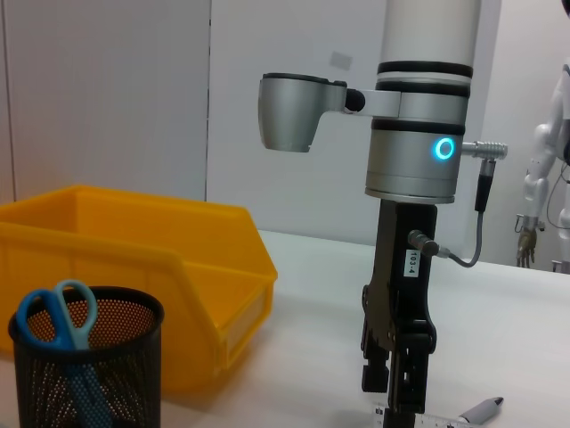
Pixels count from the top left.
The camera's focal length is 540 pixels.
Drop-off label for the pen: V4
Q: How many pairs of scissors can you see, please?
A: There is one pair of scissors.
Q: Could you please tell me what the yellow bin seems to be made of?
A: The yellow bin seems to be made of plastic.
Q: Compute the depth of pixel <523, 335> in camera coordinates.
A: 55.6 cm.
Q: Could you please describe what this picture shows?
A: A robot arm with a dark gripper reaches down to a white tabletop near a pen and a ruler, with a yellow bin and a black mesh cup holding blue-handled scissors to the left.
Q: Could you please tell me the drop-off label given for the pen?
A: The drop-off label for the pen is V4.
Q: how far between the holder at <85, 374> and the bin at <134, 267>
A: 11.9 cm.
